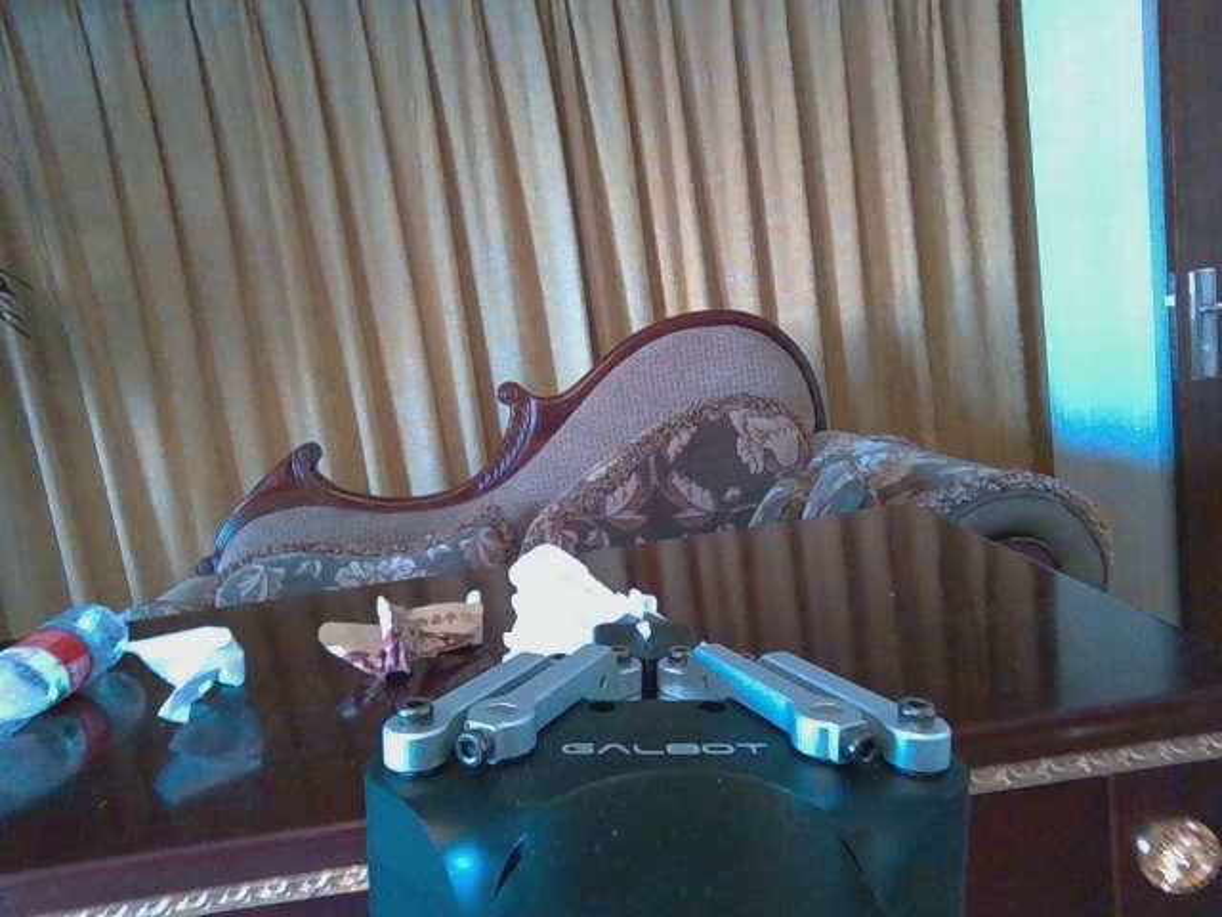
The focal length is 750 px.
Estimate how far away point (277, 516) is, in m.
1.944
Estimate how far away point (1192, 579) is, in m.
1.713
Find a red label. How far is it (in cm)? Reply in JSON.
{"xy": [52, 640], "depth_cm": 59.6}
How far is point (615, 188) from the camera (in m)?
2.444
